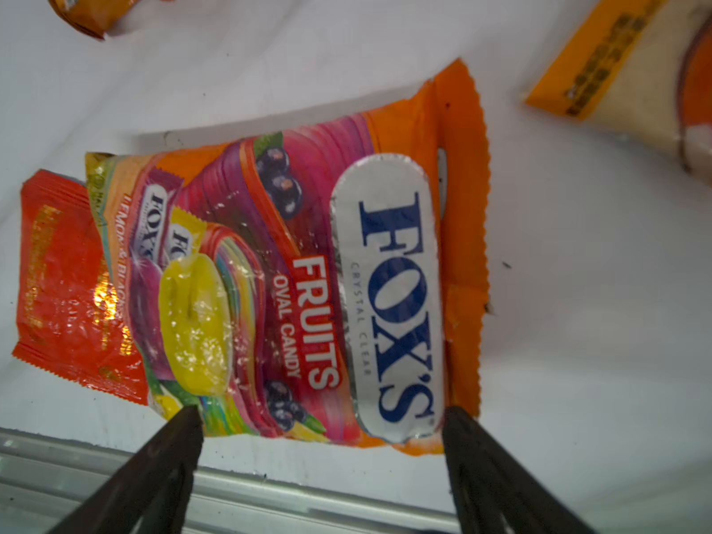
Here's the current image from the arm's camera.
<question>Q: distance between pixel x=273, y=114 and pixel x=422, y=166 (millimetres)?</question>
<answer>66 millimetres</answer>
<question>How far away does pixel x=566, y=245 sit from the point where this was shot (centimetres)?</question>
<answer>12.2 centimetres</answer>
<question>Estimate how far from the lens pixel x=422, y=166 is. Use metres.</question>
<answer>0.093 metres</answer>
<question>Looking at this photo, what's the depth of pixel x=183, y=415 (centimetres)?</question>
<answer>8.3 centimetres</answer>
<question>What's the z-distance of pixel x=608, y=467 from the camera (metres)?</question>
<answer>0.146 metres</answer>
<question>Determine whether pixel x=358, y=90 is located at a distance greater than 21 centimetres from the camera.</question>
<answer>no</answer>
